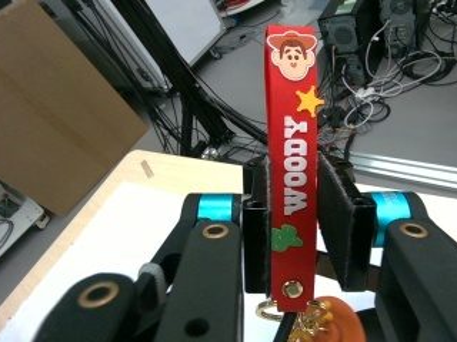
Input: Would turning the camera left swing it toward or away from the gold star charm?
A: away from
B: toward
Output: A
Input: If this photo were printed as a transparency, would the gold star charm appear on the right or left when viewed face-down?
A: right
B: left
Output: B
